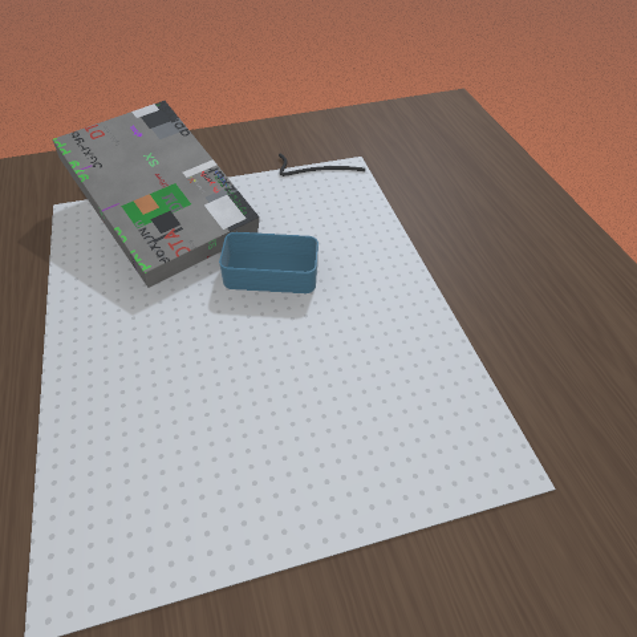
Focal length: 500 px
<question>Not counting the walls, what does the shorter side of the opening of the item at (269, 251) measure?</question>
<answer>around 5.3 centimetres</answer>
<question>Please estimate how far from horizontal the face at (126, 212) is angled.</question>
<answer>around 14°</answer>
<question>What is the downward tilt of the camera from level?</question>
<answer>around 52°</answer>
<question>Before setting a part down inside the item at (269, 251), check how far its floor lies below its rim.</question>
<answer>around 3.1 centimetres</answer>
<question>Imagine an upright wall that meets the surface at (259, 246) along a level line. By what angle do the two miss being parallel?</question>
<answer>around 0°</answer>
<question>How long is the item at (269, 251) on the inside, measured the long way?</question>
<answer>around 9.9 centimetres</answer>
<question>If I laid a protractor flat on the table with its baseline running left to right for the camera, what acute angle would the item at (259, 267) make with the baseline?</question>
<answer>around 3°</answer>
